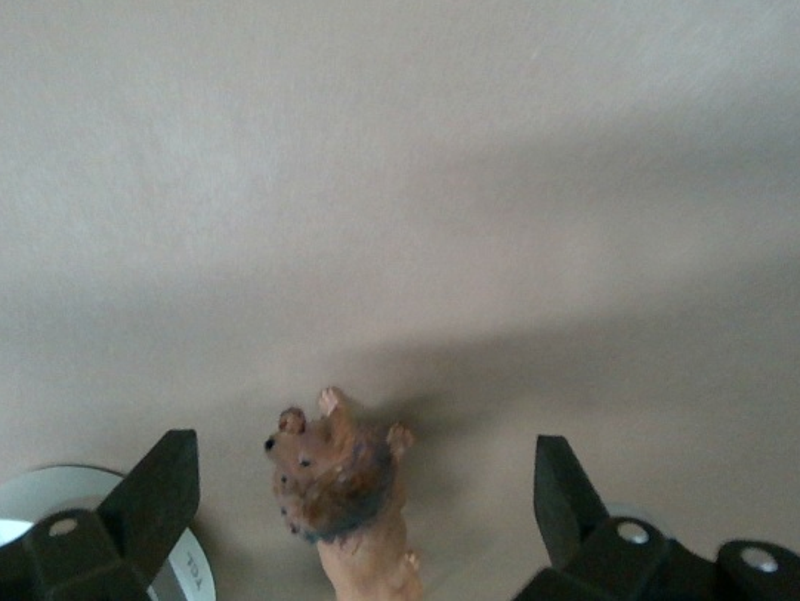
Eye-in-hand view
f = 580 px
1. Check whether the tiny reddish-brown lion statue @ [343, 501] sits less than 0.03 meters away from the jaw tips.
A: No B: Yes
B: Yes
